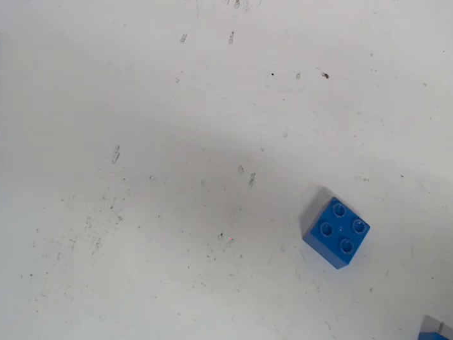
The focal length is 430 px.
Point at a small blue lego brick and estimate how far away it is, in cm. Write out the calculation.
Position in the image: (336, 235)
Opposite edges: (321, 254), (354, 213)
Span in the image = √((354 - 321)² + (254 - 213)²) = 53 px
True span ≈ 3.5 cm
Depth = focal length · true span / span in the image = 430 · 3.5 / 53 = 28.4 cm
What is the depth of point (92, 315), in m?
0.264
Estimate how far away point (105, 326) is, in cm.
26.3
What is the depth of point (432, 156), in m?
0.342
